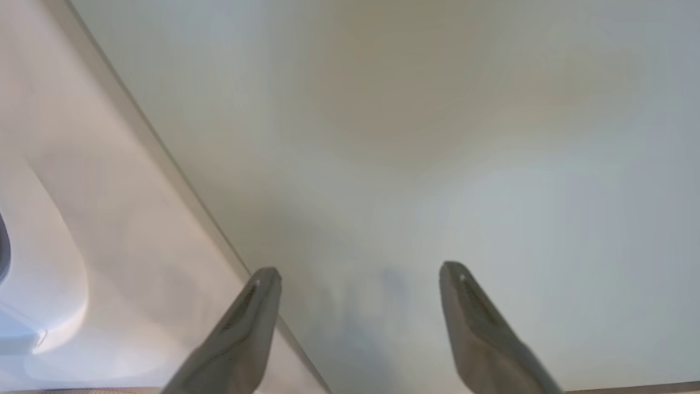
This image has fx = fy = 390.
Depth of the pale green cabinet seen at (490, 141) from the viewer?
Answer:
184 millimetres
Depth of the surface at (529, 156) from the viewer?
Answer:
188 millimetres
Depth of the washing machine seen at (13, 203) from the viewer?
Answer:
261 millimetres
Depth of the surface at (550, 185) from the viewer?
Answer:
198 millimetres
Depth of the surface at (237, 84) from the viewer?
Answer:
174 millimetres
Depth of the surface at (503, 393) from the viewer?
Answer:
67 millimetres
